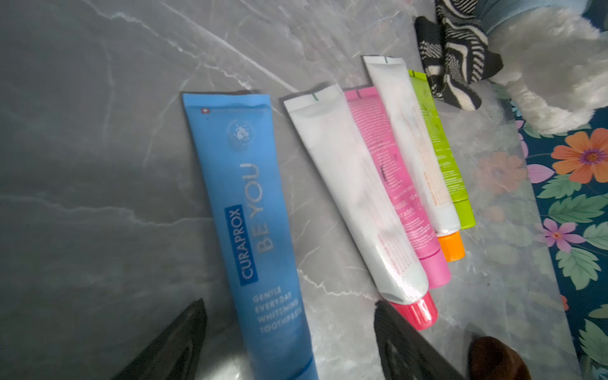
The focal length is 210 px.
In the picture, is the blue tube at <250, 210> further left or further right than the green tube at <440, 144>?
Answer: left
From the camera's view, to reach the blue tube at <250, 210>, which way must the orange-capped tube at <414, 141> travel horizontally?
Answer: left
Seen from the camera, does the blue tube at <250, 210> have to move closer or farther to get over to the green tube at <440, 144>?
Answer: farther
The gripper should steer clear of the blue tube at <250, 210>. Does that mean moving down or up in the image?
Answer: down
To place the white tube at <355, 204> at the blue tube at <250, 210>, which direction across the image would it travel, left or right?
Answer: left
